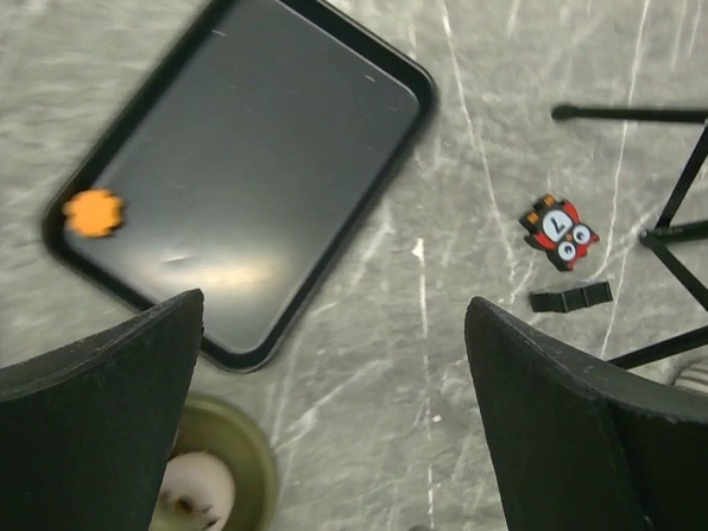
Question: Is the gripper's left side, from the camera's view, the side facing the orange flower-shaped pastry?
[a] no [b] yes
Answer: [b]

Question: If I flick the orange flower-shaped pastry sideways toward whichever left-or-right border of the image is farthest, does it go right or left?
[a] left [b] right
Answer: [b]

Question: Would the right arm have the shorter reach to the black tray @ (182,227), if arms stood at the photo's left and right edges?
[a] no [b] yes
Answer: [a]

